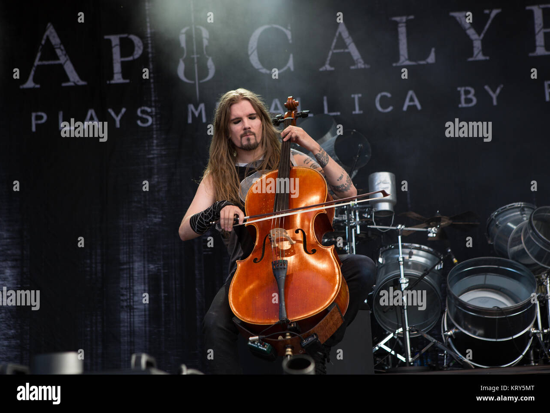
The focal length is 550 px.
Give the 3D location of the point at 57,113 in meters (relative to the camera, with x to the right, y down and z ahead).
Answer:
(-1.62, -0.69, 4.10)

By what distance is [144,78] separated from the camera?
4.09 meters

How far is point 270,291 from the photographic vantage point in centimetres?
188

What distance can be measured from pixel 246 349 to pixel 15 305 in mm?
2399

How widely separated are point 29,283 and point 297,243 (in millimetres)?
2701

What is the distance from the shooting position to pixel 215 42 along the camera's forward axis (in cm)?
409

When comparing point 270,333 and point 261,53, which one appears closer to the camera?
point 270,333

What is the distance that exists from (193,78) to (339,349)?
2.48m

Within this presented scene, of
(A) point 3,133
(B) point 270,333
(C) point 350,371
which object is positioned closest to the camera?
(B) point 270,333

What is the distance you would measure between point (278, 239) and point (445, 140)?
244cm

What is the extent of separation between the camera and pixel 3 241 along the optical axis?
401cm

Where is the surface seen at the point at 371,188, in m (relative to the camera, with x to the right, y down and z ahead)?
(0.67, -0.12, 3.84)

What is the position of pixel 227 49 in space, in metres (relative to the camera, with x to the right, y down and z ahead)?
(-0.35, -1.17, 4.10)

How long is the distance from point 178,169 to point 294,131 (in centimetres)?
192

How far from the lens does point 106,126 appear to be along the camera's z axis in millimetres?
4076

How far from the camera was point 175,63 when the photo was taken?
4083 millimetres

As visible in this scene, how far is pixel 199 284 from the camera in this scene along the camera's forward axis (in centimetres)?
395

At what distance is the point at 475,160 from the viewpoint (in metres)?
4.01

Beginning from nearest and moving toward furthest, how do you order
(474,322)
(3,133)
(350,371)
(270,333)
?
(270,333) < (350,371) < (474,322) < (3,133)

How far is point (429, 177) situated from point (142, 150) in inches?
83.8

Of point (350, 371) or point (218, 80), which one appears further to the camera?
point (218, 80)

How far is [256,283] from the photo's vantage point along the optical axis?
1931 millimetres
